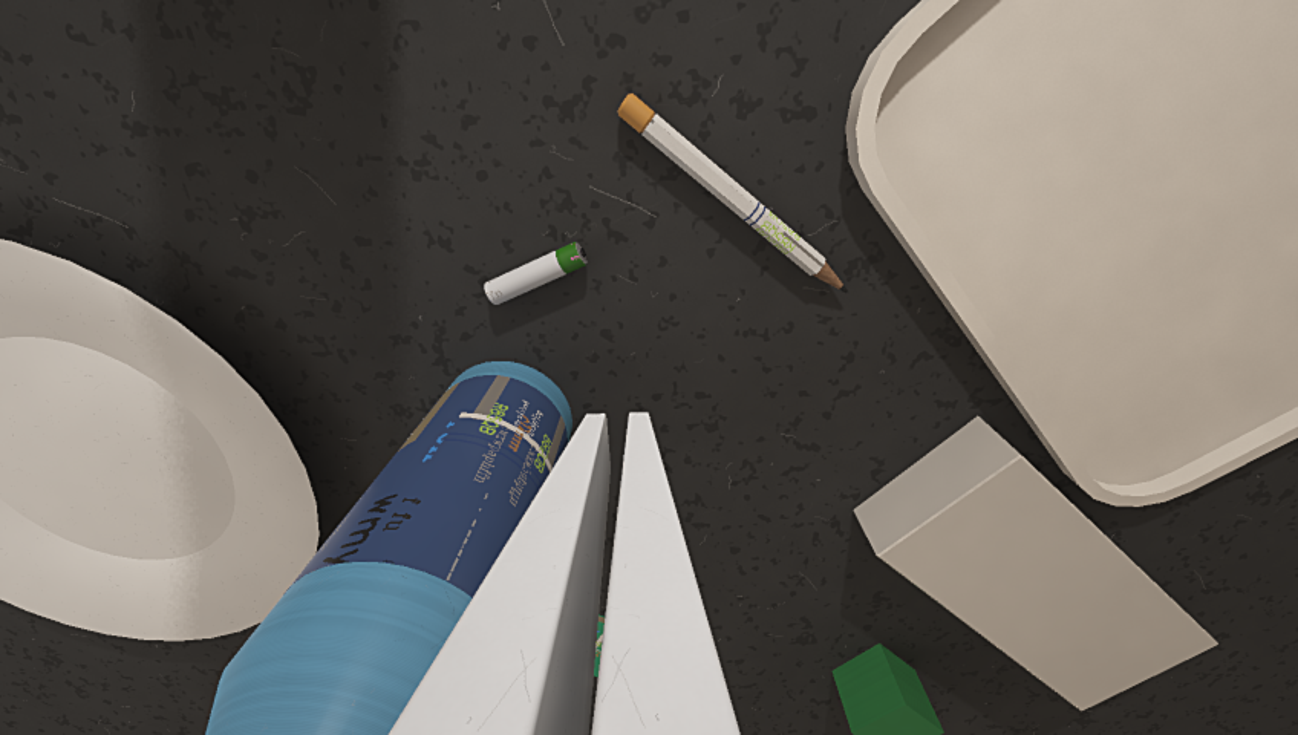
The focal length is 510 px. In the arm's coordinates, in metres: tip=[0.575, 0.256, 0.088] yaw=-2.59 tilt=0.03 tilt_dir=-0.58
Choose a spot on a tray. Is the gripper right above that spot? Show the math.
Tray: pixel (1104, 218)
Where the gripper would land: (637, 294)
Error right in the picture ≈ 0.188 m
Error up in the picture ≈ 0.027 m
Picture right, in the arm's axes = (cos(yaw), sin(yaw)) = (cos(-2.59), sin(-2.59)) = (-0.852, -0.524)
Picture up, in the arm's axes = (-sin(yaw), cos(yaw)) = (0.524, -0.852)
Move = error right · picture right + error up · picture up = 0.188 · (-0.852, -0.524) + 0.027 · (0.524, -0.852) = (-0.146, -0.122) m
New position = tip + move = (0.575, 0.256) + (-0.146, -0.122) = (0.429, 0.134) m
Length of the move = √((-0.146)² + (-0.122)²) = 0.190 m
Lined up (within 0.02 m)? 0.190 ≥ 0.02, so no
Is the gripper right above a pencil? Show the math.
Pencil: pixel (726, 189)
Where the gripper would land: (637, 294)
Error right in the picture ≈ 0.036 m
Error up in the picture ≈ 0.044 m
Picture right, in the arm's axes = (cos(yaw), sin(yaw)) = (cos(-2.59), sin(-2.59)) = (-0.852, -0.524)
Picture up, in the arm's axes = (-sin(yaw), cos(yaw)) = (0.524, -0.852)
Move = error right · picture right + error up · picture up = 0.036 · (-0.852, -0.524) + 0.044 · (0.524, -0.852) = (-0.008, -0.056) m
New position = tip + move = (0.575, 0.256) + (-0.008, -0.056) = (0.567, 0.200) m
Length of the move = √((-0.008)² + (-0.056)²) = 0.057 m
Lined up (within 0.02 m)? 0.057 ≥ 0.02, so no
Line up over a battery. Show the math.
Battery: pixel (536, 273)
Where the gripper would land: (637, 294)
Error right in the picture ≈ -0.042 m
Error up in the picture ≈ 0.013 m
Picture right, in the arm's axes = (cos(yaw), sin(yaw)) = (cos(-2.59), sin(-2.59)) = (-0.852, -0.524)
Picture up, in the arm's axes = (-sin(yaw), cos(yaw)) = (0.524, -0.852)
Move = error right · picture right + error up · picture up = -0.042 · (-0.852, -0.524) + 0.013 · (0.524, -0.852) = (0.043, 0.011) m
New position = tip + move = (0.575, 0.256) + (0.043, 0.011) = (0.618, 0.267) m
Length of the move = √(0.043² + 0.011²) = 0.044 m
Lined up before moving (within 0.02 m)? 0.044 ≥ 0.02, so no
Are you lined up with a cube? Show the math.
Cube: pixel (885, 695)
Where the gripper would land: (637, 294)
Error right in the picture ≈ 0.135 m
Error up in the picture ≈ -0.238 m
Picture right, in the arm's axes = (cos(yaw), sin(yaw)) = (cos(-2.59), sin(-2.59)) = (-0.852, -0.524)
Picture up, in the arm's axes = (-sin(yaw), cos(yaw)) = (0.524, -0.852)
Move = error right · picture right + error up · picture up = 0.135 · (-0.852, -0.524) + (-0.238) · (0.524, -0.852) = (-0.240, 0.132) m
New position = tip + move = (0.575, 0.256) + (-0.240, 0.132) = (0.335, 0.388) m
Length of the move = √((-0.240)² + 0.132²) = 0.274 m
Lined up (within 0.02 m)? 0.274 ≥ 0.02, so no
